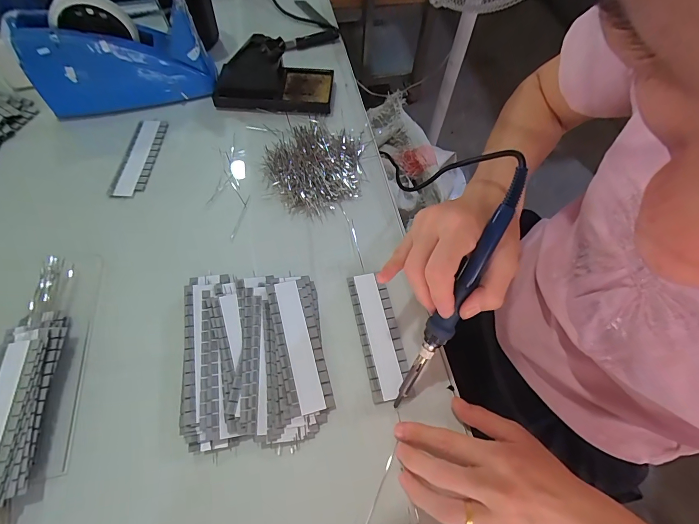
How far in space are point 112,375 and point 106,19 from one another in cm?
38.8

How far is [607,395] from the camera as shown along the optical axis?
1.166ft

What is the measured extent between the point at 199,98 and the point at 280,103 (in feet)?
0.392

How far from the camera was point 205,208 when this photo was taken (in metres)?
0.423

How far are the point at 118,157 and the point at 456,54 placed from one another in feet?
3.135

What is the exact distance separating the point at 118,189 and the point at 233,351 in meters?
0.254

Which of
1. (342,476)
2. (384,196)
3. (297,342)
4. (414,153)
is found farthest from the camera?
(414,153)

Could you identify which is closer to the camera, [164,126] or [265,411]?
[265,411]

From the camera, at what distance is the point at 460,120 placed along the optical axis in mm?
1682

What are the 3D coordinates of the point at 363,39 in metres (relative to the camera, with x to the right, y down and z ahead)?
(0.061, -0.977, 1.586)

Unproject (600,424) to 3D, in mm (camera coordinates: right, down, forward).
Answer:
(257, 166, 372)

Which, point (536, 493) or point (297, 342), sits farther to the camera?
point (297, 342)

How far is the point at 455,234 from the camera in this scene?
259 mm

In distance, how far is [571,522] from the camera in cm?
25.9

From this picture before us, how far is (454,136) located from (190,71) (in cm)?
145.4

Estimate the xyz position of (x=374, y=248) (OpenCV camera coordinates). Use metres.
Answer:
(0.028, -0.015, 0.406)

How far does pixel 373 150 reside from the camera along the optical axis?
1.554ft

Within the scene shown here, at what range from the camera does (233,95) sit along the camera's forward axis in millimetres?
492

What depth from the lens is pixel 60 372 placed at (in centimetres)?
32.5

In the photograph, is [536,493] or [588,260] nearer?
[536,493]

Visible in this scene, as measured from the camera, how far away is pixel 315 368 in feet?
1.074

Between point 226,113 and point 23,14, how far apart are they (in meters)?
0.229

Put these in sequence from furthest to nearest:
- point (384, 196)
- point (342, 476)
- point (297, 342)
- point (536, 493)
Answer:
point (384, 196) > point (297, 342) > point (342, 476) > point (536, 493)
